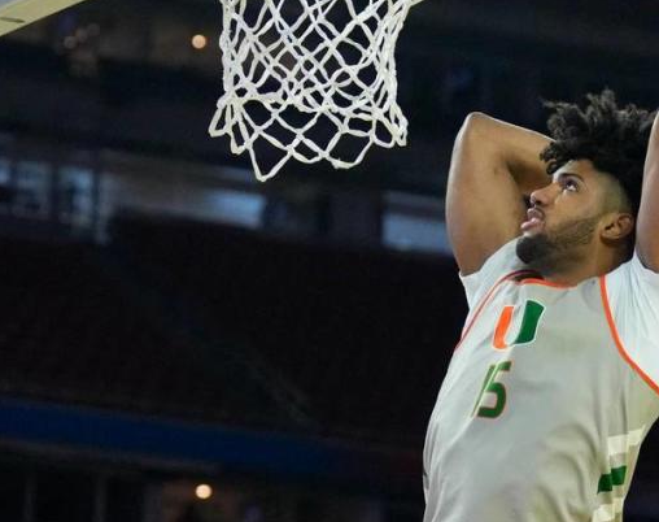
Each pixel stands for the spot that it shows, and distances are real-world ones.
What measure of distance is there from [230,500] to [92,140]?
7.01 meters

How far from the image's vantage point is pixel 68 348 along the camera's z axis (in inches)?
875

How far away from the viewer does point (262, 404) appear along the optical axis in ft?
72.0

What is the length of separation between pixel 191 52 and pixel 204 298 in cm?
413

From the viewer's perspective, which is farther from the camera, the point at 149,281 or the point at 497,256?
the point at 149,281

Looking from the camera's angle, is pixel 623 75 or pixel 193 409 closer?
pixel 193 409

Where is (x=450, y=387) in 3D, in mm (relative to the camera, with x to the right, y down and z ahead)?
(199, 208, 6179)

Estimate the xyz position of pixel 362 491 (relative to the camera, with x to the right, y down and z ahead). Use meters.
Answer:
(0.18, 1.29, 21.00)

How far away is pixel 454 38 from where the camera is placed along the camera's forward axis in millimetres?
28290

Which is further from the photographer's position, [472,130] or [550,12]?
[550,12]

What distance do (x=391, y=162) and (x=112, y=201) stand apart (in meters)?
2.31

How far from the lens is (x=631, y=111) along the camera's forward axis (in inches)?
250

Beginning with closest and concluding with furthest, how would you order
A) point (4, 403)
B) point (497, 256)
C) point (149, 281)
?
point (497, 256) < point (4, 403) < point (149, 281)

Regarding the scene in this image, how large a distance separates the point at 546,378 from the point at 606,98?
0.72 m

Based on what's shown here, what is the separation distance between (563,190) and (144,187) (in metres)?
21.6

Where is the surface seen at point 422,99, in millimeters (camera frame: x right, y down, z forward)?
(691, -1203, 28038)

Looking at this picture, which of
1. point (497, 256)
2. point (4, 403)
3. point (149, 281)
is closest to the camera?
point (497, 256)

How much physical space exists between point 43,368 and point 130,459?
1309 mm

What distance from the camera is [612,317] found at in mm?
6020

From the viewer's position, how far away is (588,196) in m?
6.25

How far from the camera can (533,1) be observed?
28.4 metres

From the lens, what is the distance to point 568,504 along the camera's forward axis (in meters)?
5.83

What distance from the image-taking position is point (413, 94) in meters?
27.9
